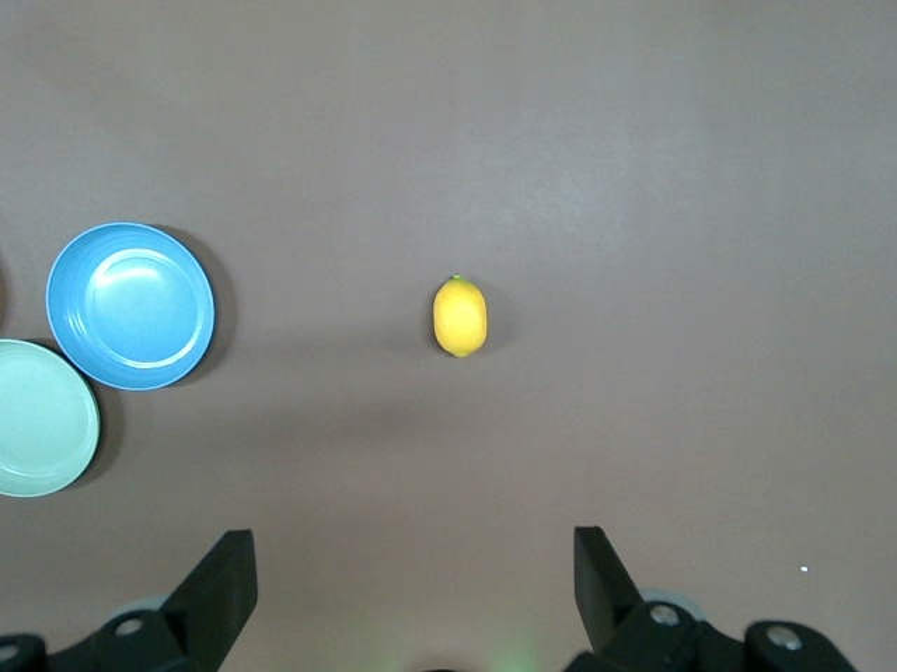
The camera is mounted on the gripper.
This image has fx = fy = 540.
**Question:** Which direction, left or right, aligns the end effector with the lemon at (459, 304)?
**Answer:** Right

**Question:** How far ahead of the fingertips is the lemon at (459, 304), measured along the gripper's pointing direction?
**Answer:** About 43.0 centimetres

